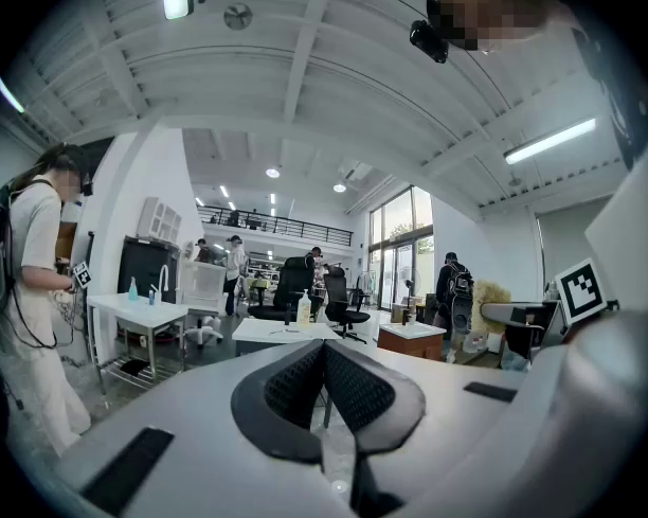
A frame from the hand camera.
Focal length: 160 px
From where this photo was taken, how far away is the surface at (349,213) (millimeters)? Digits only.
7819
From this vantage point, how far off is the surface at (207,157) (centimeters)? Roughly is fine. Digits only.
542
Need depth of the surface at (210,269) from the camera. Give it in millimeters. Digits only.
1413
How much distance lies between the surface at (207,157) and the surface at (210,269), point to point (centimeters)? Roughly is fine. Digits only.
722
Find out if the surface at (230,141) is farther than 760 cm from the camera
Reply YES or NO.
NO.
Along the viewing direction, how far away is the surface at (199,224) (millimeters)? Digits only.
4078
